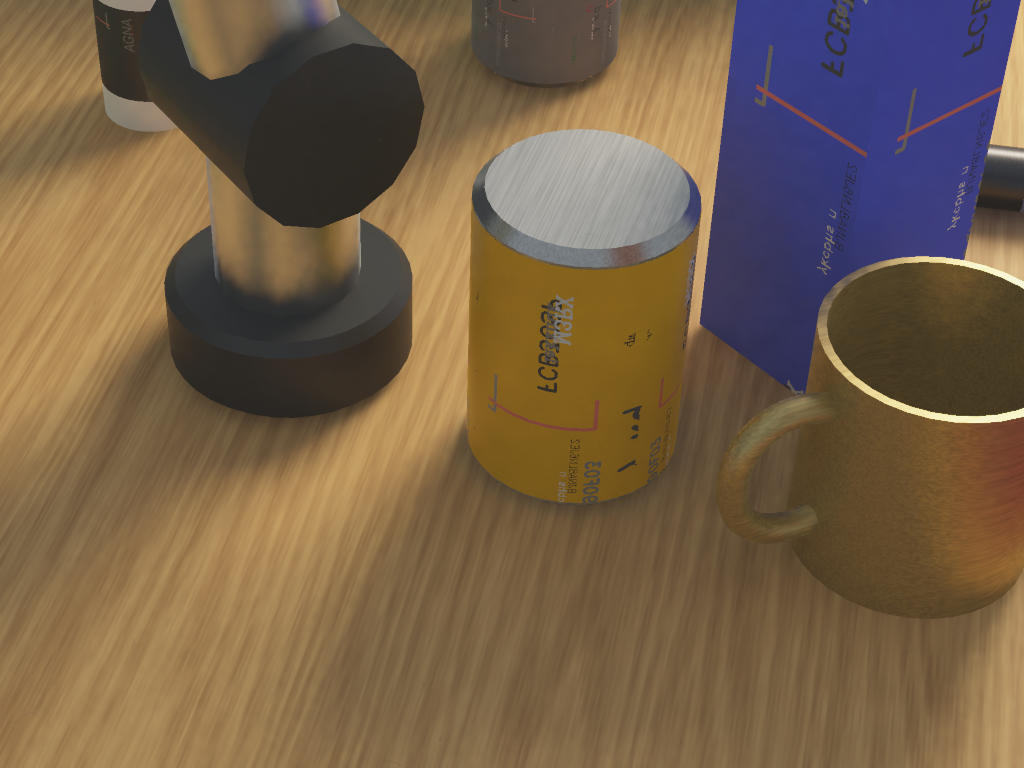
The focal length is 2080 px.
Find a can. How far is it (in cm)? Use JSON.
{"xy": [579, 314], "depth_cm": 65.2}
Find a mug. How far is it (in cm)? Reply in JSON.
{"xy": [891, 464], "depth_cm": 63.9}
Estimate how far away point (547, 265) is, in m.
0.642
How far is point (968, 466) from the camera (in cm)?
63.3
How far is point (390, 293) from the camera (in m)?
0.741
